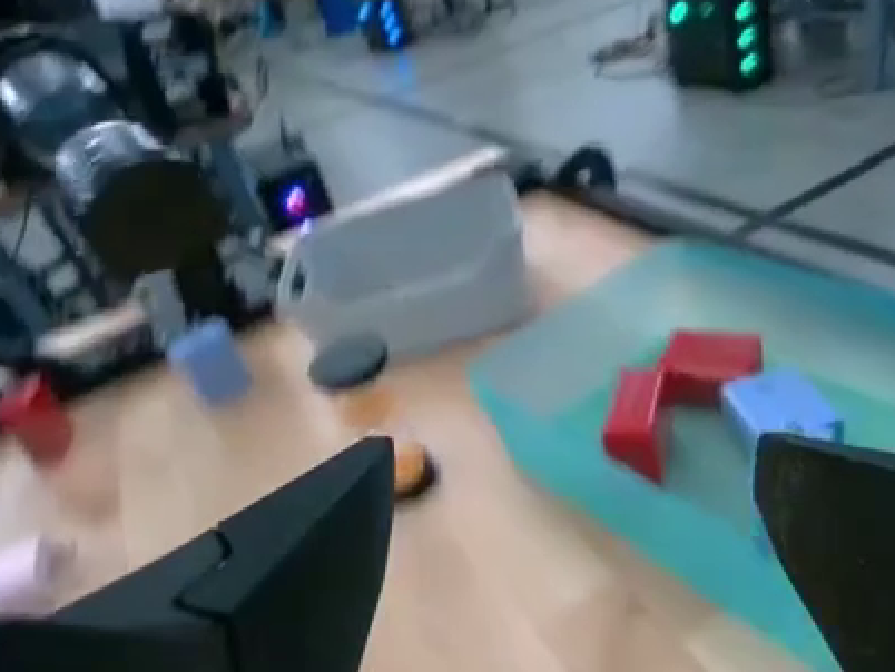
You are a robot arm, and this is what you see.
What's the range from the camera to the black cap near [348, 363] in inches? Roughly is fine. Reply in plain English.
Roughly 19 in from the viewpoint.
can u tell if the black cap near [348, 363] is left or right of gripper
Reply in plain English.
Left!
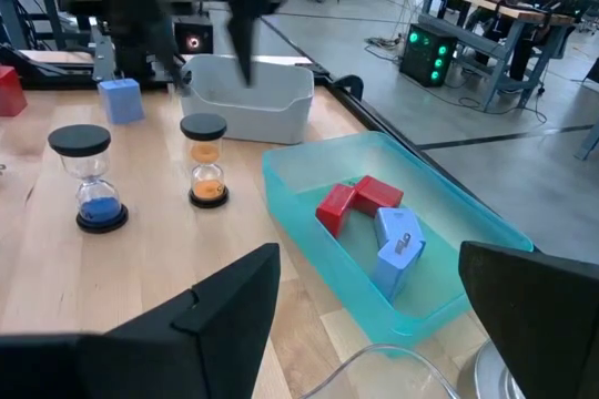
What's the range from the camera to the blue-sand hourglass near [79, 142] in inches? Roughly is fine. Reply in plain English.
Roughly 12 in from the viewpoint.
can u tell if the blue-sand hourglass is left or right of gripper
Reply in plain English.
Left!
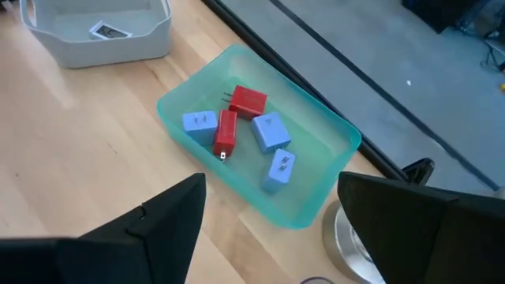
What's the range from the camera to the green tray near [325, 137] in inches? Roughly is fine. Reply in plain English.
Roughly 17 in from the viewpoint.
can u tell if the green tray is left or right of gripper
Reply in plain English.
Right!
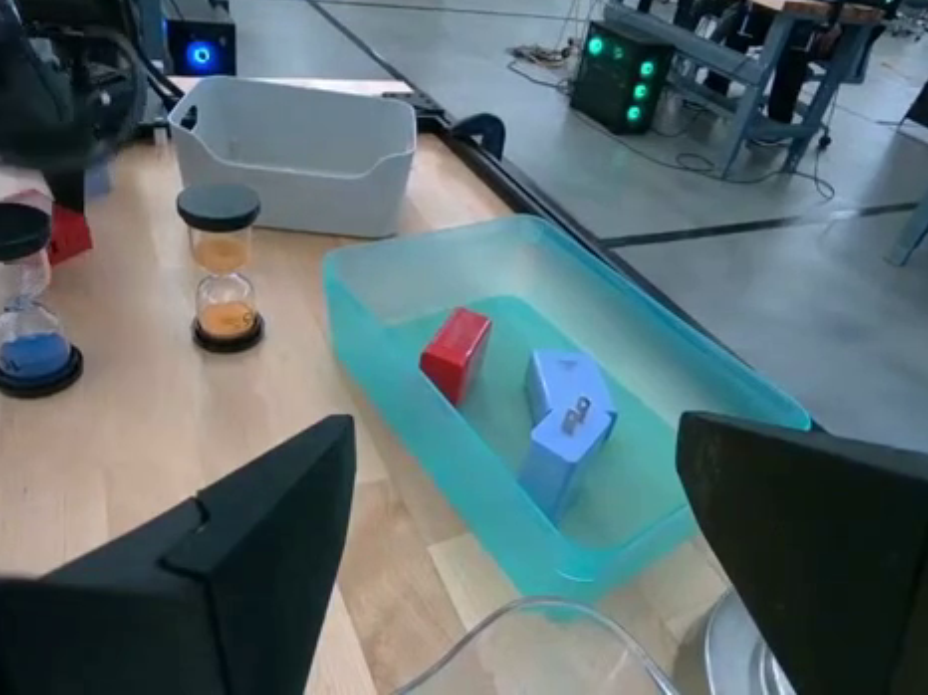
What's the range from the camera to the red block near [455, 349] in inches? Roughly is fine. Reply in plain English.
Roughly 15 in from the viewpoint.
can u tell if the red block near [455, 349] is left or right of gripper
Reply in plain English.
Left!
